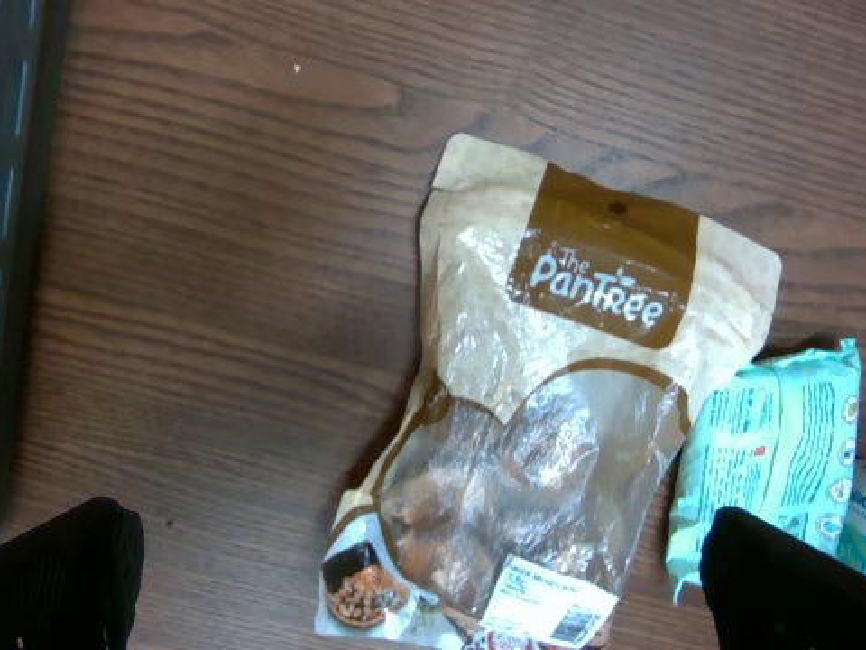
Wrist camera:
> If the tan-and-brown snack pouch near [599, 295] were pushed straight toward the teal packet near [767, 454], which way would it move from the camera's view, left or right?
right
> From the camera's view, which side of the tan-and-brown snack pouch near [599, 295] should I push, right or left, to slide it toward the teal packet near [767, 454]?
left
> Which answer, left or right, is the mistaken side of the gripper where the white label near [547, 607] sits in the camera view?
left
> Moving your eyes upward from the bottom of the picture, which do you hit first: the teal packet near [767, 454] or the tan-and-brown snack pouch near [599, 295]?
the teal packet
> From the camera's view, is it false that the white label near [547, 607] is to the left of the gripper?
yes
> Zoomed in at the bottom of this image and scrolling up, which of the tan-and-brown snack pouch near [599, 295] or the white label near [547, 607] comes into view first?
the white label
